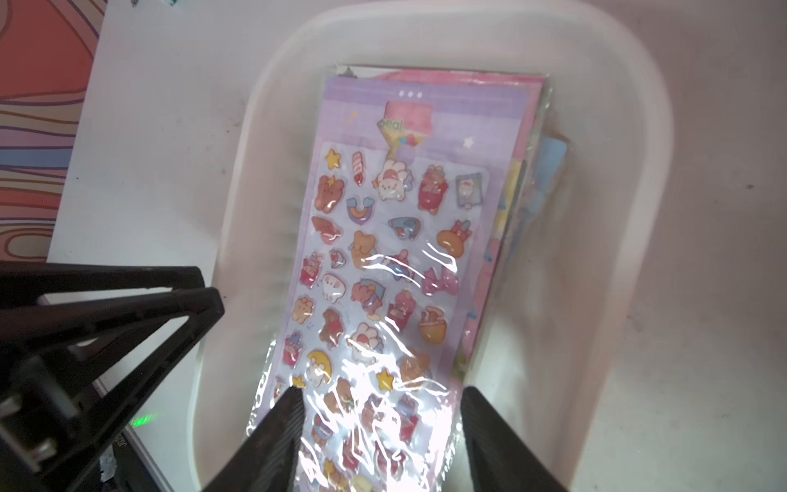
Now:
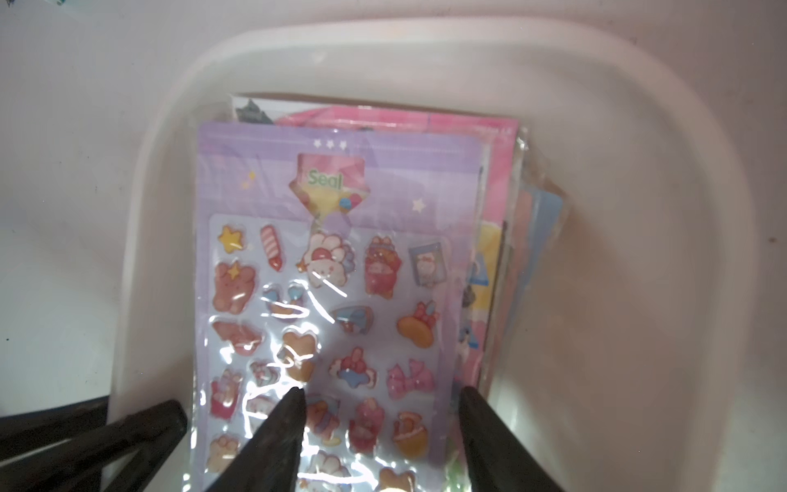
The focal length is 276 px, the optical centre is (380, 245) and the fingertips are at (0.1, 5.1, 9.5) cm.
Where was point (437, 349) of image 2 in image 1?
[465, 260]
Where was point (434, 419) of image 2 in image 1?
[453, 317]
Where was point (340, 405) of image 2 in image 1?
[385, 291]
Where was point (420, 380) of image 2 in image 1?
[448, 283]
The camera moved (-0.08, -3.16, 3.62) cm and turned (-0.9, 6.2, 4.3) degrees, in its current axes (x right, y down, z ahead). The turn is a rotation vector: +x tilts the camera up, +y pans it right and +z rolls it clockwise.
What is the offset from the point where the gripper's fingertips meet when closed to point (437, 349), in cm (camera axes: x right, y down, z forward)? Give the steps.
Match in image 1: (465, 260)
Lens distortion: small
With the camera's turn undone = (465, 260) rotated by (0.9, -6.2, -4.3) degrees = (434, 250)
Disparity in y = 250 - 349 = -99 px
Pixels from centre = 250 - 245 = 5 px
Depth = (focal length × move down - pixels from centre × move ahead) / disparity = (276 × (-3.16) - 5 × 3.62) / (-99) = (-872.16 - 18.1) / (-99) = -890.26 / (-99) = 9.0 cm
Right of the camera ≈ 1.8 cm
Down from the camera ≈ 3.2 cm
From the fingertips = (right, down, depth) - fingertips = (1.8, 3.2, 9.0) - (0.1, 5.1, 9.5) = (1.7, -1.9, -0.5) cm
If I closed now, would that point be between the fingertips? no
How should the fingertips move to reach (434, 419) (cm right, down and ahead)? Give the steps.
Match in image 1: (453, 317)
Lens distortion: small
With the camera's turn undone = (453, 317) rotated by (0.9, -6.2, -4.3) degrees = (426, 306)
Disparity in y = 306 - 419 = -113 px
Pixels from centre = 306 - 245 = 61 px
Depth = (focal length × move down - pixels from centre × move ahead) / disparity = (276 × (-3.16) - 61 × 3.62) / (-113) = (-872.16 - 220.82) / (-113) = -1092.98 / (-113) = 9.7 cm
Right of the camera ≈ 1.9 cm
Down from the camera ≈ 5.7 cm
From the fingertips = (right, down, depth) - fingertips = (1.9, 5.7, 9.7) - (0.1, 5.1, 9.5) = (1.8, 0.6, 0.2) cm
If I closed now, would that point be between the fingertips? yes
